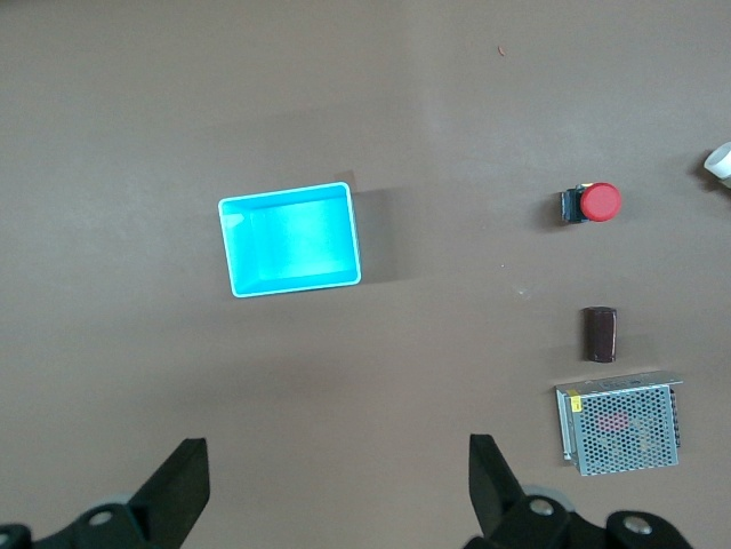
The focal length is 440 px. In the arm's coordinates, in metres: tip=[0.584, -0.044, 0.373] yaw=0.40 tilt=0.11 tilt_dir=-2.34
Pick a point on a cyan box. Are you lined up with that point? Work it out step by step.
Cyan box: at (291, 240)
Going straight down, the gripper lands at: (392, 288)
Error right in the image ≈ -0.124 m
Error up in the image ≈ 0.061 m
Image right, in the arm's axes = (cos(yaw), sin(yaw)) = (cos(0.40), sin(0.40)) = (0.921, 0.389)
Image up, in the arm's axes = (-sin(yaw), cos(yaw)) = (-0.389, 0.921)
Move = error right * image right + error up * image up = -0.124 * (0.921, 0.389) + 0.061 * (-0.389, 0.921) = (-0.138, 0.008) m
Goal = tip + move = (0.584, -0.044) + (-0.138, 0.008) = (0.446, -0.036) m
Distance to move = sqrt((-0.138)^2 + 0.008^2) = 0.138 m
Lined up (within 0.02 m)? 0.138 >= 0.02, so no
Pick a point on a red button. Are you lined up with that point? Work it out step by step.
Red button: at (597, 205)
Going straight down, the gripper lands at: (392, 288)
Error right in the image ≈ 0.212 m
Error up in the image ≈ 0.095 m
Image right, in the arm's axes = (cos(yaw), sin(yaw)) = (cos(0.40), sin(0.40)) = (0.921, 0.389)
Image up, in the arm's axes = (-sin(yaw), cos(yaw)) = (-0.389, 0.921)
Move = error right * image right + error up * image up = 0.212 * (0.921, 0.389) + 0.095 * (-0.389, 0.921) = (0.158, 0.170) m
Goal = tip + move = (0.584, -0.044) + (0.158, 0.170) = (0.742, 0.126) m
Distance to move = sqrt(0.158^2 + 0.170^2) = 0.232 m
Lined up (within 0.02 m)? 0.232 >= 0.02, so no
